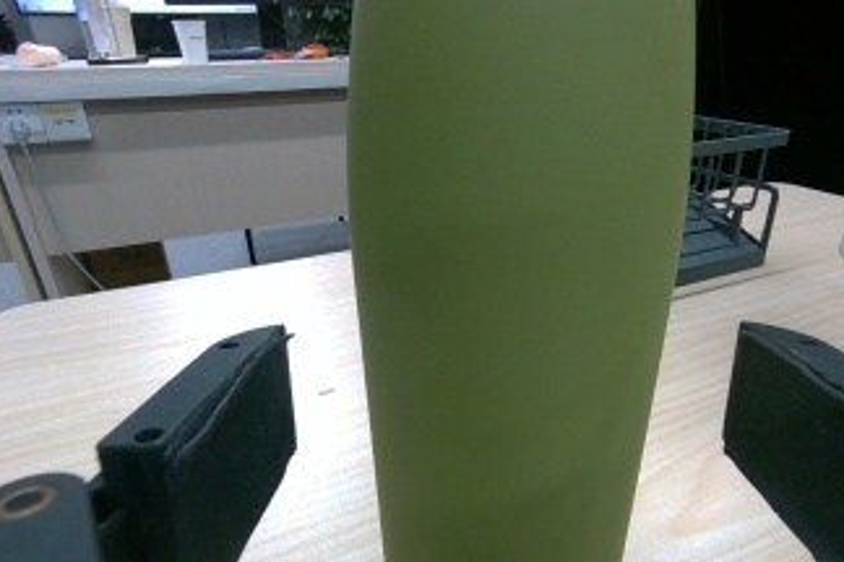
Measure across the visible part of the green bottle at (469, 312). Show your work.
True size ≈ 6.3 cm
Opposite edges: (358, 312), (668, 312)
Size in the image = 668 − 358 = 310 px
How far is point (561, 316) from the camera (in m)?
0.100
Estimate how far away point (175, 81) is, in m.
1.310
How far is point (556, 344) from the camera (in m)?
0.103
